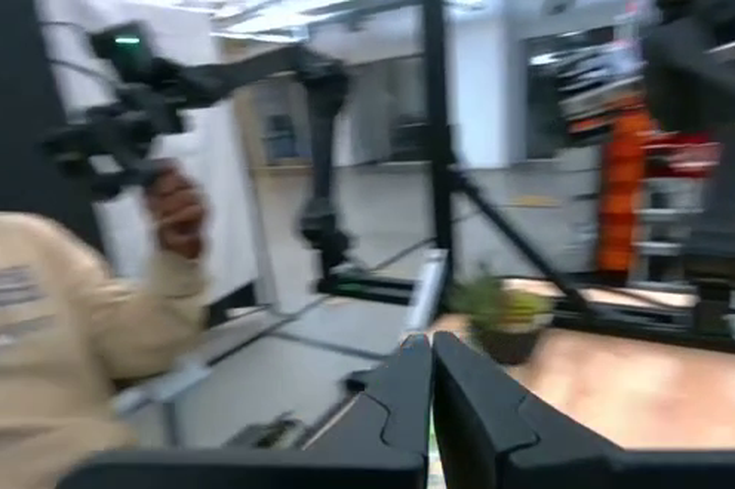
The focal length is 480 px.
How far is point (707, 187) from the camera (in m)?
0.576
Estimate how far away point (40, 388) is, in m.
0.540
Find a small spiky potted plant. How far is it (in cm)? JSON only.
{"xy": [506, 311], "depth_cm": 56.5}
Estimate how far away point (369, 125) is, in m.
4.308
